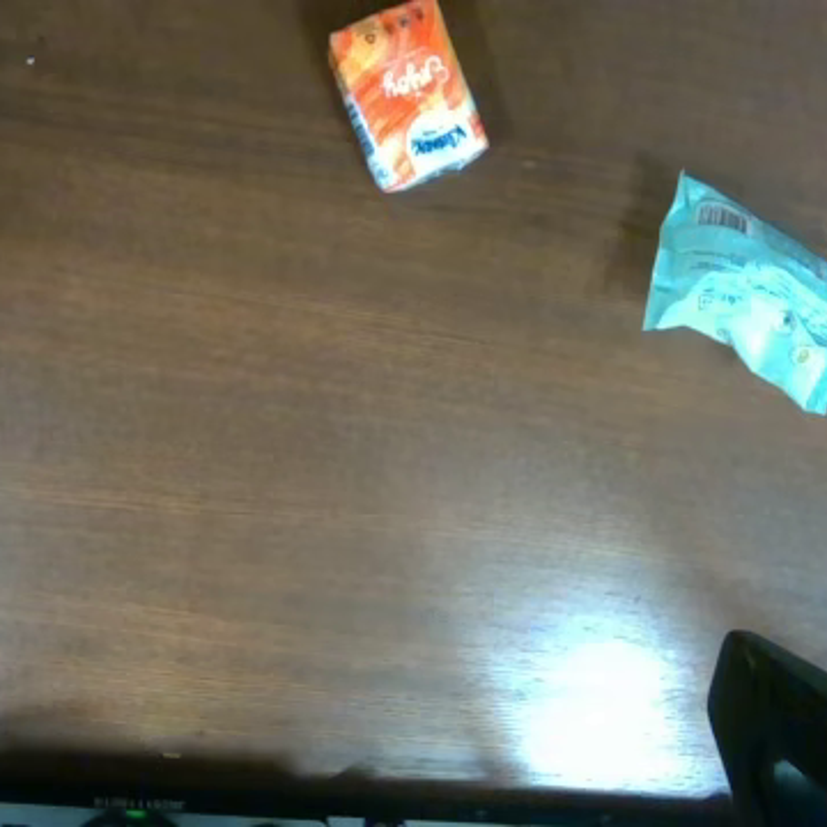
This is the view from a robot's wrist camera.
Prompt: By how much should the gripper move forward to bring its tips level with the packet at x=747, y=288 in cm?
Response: 29.3cm

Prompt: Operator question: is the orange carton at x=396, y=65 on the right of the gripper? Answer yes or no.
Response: Yes

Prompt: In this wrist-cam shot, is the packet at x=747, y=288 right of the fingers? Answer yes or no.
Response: Yes

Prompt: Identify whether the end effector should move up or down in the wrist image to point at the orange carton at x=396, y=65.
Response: Up

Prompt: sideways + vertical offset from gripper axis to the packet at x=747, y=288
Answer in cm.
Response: Right 20.1cm, down 3.5cm

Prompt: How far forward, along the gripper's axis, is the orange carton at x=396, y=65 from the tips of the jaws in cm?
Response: 30.5cm

